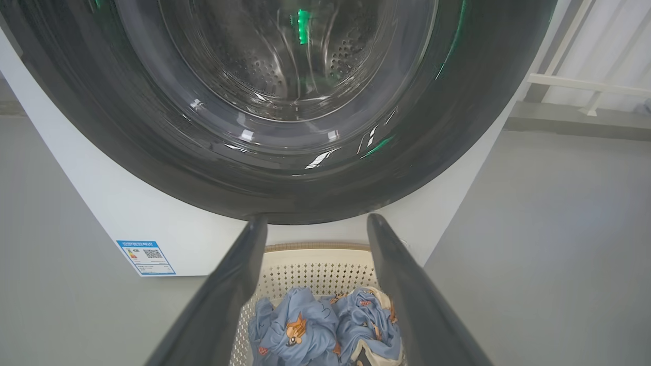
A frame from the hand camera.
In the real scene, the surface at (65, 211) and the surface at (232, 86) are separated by 62 cm, point to point.
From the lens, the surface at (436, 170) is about 31 cm away.
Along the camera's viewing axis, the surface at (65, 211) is 59 cm out.
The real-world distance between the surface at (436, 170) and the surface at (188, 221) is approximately 36 cm.
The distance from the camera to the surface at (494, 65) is 24 cm.
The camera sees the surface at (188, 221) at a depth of 39 cm.
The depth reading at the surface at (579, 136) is 123 cm.
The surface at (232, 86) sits 31 cm from the camera.
